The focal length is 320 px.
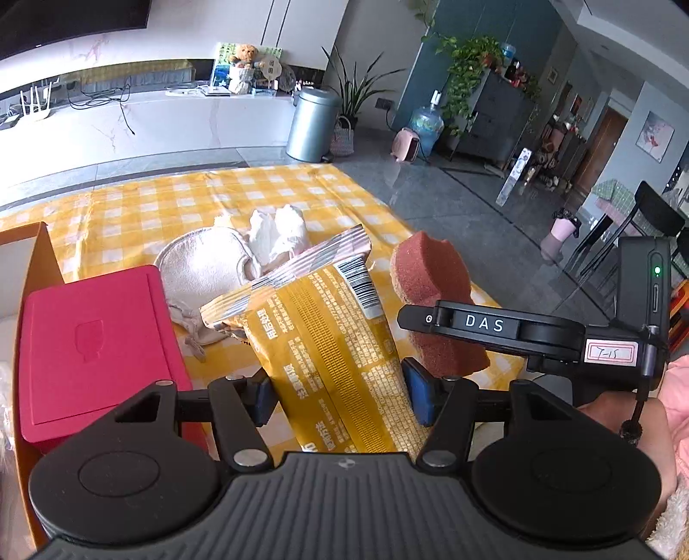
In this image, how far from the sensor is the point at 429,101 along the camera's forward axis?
2.348 meters

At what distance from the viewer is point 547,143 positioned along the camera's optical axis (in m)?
3.668

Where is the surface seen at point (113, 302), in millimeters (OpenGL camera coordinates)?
(-151, -9, -170)

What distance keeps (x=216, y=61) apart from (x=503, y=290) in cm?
189.3

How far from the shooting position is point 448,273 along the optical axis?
247mm

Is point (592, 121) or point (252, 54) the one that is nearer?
point (252, 54)

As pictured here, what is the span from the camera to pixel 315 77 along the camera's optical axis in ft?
5.738

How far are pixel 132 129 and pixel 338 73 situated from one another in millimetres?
1348

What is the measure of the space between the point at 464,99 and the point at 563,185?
9.999 feet

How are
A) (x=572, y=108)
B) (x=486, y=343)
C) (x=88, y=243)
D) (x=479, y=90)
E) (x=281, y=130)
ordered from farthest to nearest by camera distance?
(x=572, y=108)
(x=479, y=90)
(x=281, y=130)
(x=88, y=243)
(x=486, y=343)

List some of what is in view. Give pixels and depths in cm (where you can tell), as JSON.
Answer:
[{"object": "tabletop", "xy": [142, 207], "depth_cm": 41.5}, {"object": "yellow snack packet", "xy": [330, 345], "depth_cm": 12.3}, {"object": "box", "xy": [41, 250]}]

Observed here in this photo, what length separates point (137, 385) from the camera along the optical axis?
139 mm

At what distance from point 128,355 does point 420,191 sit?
1.884 m

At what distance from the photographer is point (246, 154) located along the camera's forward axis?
5.104ft

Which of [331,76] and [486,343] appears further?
[331,76]

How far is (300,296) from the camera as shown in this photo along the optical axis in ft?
0.421

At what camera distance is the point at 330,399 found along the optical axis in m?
0.120

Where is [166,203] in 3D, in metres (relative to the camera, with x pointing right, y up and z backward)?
(-0.281, 0.132, -0.438)
